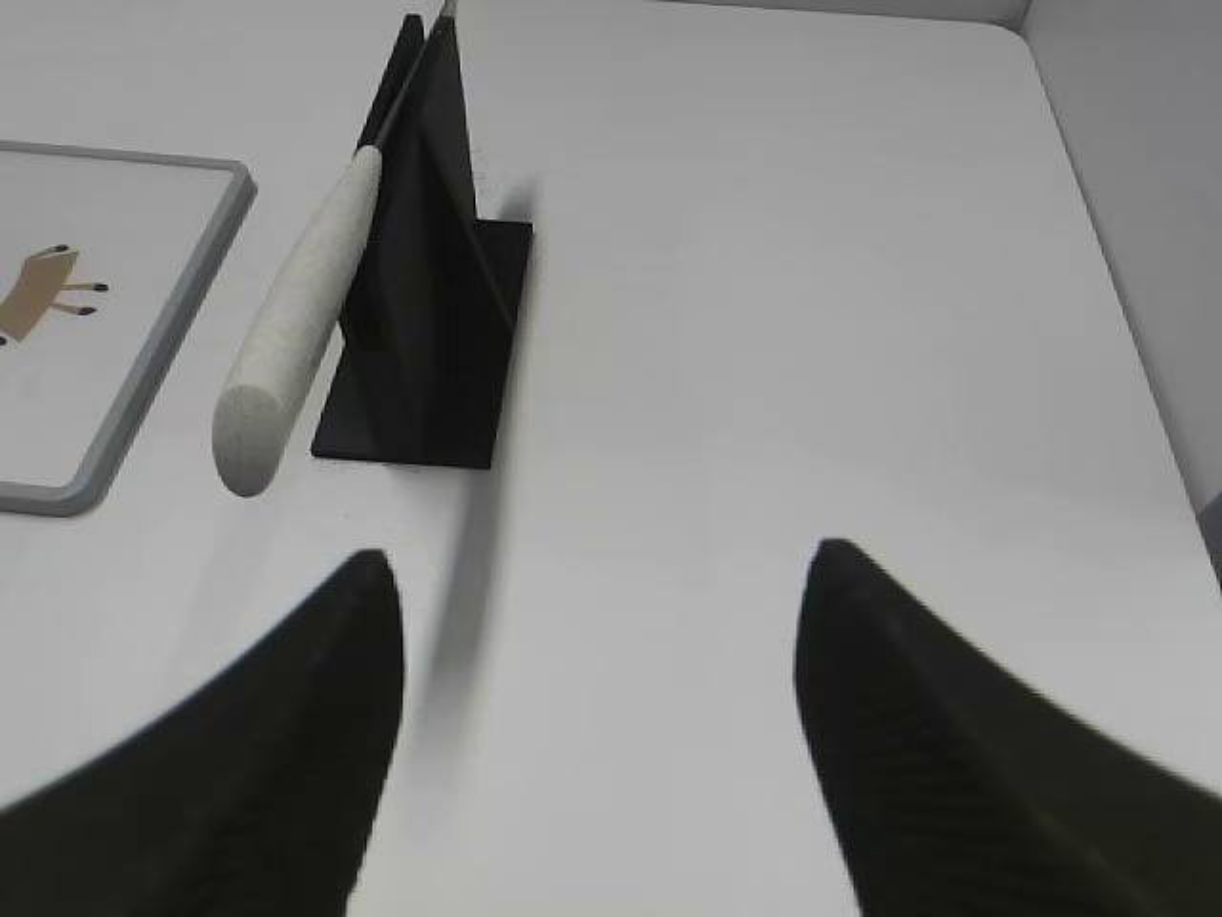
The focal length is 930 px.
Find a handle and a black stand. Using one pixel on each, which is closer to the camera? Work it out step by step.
Handle: at (281, 352), depth ≈ 25.6 cm
Black stand: at (430, 310), depth ≈ 40.5 cm
Depths: 25.6 < 40.5
Closer to the camera: handle
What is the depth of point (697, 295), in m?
0.482
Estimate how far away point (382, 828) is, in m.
0.324
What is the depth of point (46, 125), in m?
0.541
